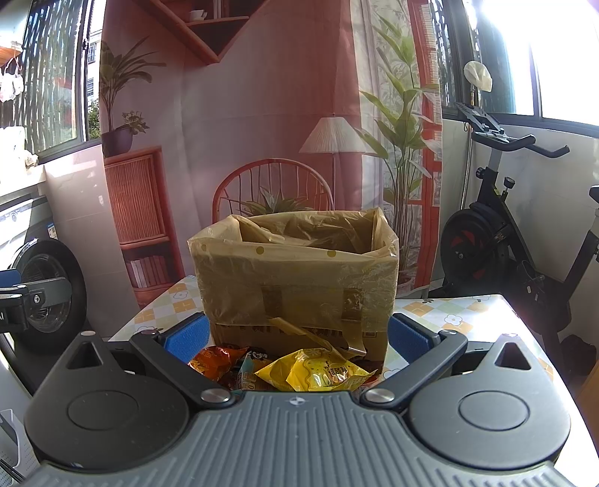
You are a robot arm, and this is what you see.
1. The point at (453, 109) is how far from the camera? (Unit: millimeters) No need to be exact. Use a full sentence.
The estimated depth of the point at (453, 109) from the camera is 1340 millimetres.
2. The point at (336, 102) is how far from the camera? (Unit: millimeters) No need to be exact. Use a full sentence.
The estimated depth of the point at (336, 102) from the camera is 808 millimetres.
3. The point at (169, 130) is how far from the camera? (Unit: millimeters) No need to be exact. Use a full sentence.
The estimated depth of the point at (169, 130) from the camera is 711 millimetres.
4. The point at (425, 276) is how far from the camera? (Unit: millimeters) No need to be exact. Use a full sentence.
The estimated depth of the point at (425, 276) from the camera is 1158 millimetres.
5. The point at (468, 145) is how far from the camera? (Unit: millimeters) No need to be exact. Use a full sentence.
The estimated depth of the point at (468, 145) from the camera is 1310 millimetres.
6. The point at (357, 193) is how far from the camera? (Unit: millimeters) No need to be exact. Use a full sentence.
The estimated depth of the point at (357, 193) from the camera is 941 millimetres.
